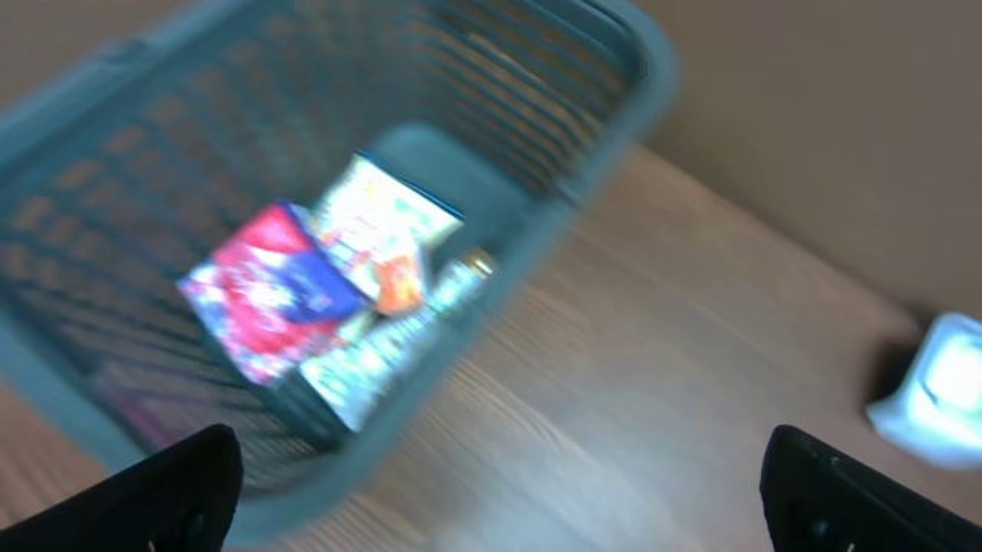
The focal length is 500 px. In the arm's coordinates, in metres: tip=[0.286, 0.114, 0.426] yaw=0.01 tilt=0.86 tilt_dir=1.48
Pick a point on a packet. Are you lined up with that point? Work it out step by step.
Packet: pixel (273, 299)
Spot straight below the gripper: (437, 478)
Offset right in the picture ~ -0.156 m
Offset up in the picture ~ 0.145 m
Picture right, in the arm's axes = (cos(yaw), sin(yaw)) = (cos(0.01), sin(0.01)) = (1.000, 0.010)
Picture up, in the arm's axes = (-sin(yaw), cos(yaw)) = (-0.010, 1.000)
Move = offset right * picture right + offset up * picture up = -0.156 * (1.000, 0.010) + 0.145 * (-0.010, 1.000) = (-0.157, 0.143) m
New position = tip + move = (0.286, 0.114) + (-0.157, 0.143) = (0.129, 0.257) m
Length of the move = sqrt((-0.157)**2 + 0.143**2) = 0.212 m
Lined up (within 0.02 m)? 0.212 >= 0.02, so no
